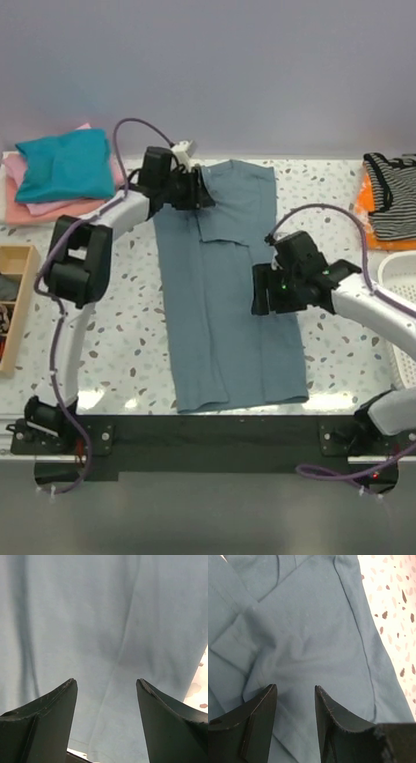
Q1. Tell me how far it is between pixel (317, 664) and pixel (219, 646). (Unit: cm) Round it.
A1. about 11 centimetres

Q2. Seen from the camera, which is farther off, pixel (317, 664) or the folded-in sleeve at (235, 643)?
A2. pixel (317, 664)

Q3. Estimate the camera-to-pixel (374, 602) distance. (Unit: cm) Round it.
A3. about 27 centimetres

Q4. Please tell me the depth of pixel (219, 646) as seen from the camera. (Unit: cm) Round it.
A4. about 14 centimetres

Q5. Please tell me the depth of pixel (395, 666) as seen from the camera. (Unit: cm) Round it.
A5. about 29 centimetres

